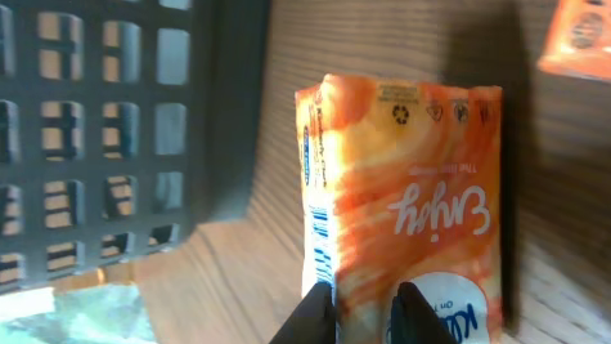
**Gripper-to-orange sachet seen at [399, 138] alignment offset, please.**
right: 1.0 centimetres, up: 3.5 centimetres

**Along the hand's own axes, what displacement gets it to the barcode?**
left: 0.7 centimetres, up: 2.1 centimetres, forward: 0.6 centimetres

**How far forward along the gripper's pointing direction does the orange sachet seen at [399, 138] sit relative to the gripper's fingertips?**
about 1.4 centimetres

